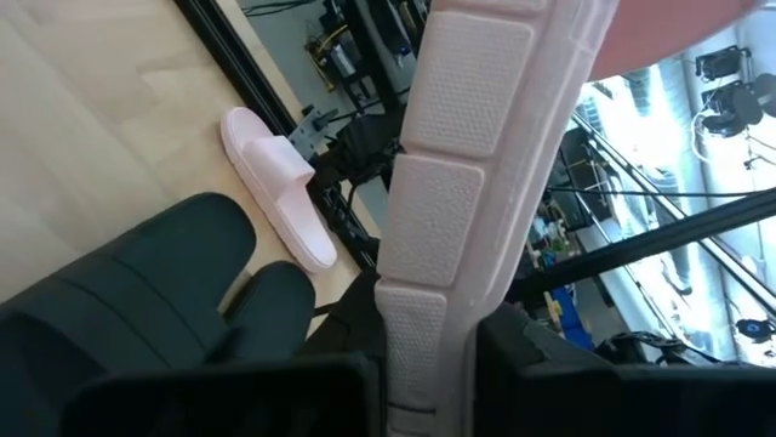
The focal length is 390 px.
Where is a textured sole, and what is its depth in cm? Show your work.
Pixel: (472, 182)
Opposite edges: (392, 179), (528, 226)
Span in the image = √((528 - 392)² + (226 - 179)²) = 144 px
Physical span ≈ 2.8 cm
Distance = focal length × physical span / span in the image = 390 × 2.8 / 144 = 7.6 cm
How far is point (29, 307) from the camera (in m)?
0.188
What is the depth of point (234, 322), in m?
0.286
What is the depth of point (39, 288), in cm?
19.8
